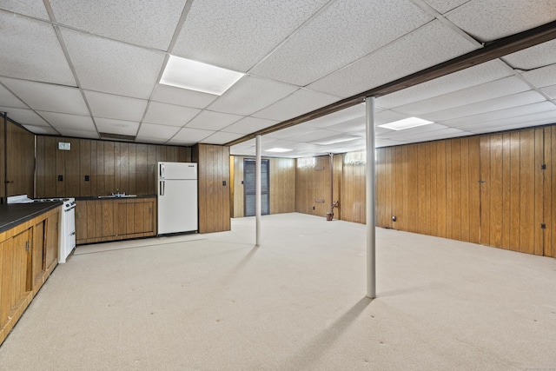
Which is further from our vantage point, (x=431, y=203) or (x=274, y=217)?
(x=274, y=217)

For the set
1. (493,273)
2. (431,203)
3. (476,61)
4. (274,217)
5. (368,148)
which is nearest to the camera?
(476,61)

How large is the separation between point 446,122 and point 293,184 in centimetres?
649

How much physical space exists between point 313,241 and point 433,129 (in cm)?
316

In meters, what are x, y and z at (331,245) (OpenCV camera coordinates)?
(1.06, 1.19, 5.05)

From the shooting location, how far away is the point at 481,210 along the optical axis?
5164 mm

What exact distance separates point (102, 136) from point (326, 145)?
5.23 m

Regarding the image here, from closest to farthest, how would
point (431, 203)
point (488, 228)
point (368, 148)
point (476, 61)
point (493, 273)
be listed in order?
point (476, 61) < point (368, 148) < point (493, 273) < point (488, 228) < point (431, 203)

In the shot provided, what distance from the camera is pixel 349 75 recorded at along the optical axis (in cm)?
238

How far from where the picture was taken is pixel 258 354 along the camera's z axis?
6.13 feet

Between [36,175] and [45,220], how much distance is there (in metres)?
2.88

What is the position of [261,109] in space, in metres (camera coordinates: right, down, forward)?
(-0.23, -1.03, 3.49)

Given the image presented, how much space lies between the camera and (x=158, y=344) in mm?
1986

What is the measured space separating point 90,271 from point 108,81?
264 cm

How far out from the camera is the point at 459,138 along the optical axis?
546cm

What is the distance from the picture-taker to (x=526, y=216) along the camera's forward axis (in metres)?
4.59

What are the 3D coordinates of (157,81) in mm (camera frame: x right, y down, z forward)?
(-1194, -1035, 2531)

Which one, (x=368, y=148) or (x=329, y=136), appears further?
(x=329, y=136)

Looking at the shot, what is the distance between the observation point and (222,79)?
2553mm

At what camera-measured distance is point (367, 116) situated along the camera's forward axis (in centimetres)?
281

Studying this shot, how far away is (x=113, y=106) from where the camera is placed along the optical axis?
3336 millimetres

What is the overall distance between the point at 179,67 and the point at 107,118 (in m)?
2.42

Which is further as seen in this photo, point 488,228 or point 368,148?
point 488,228
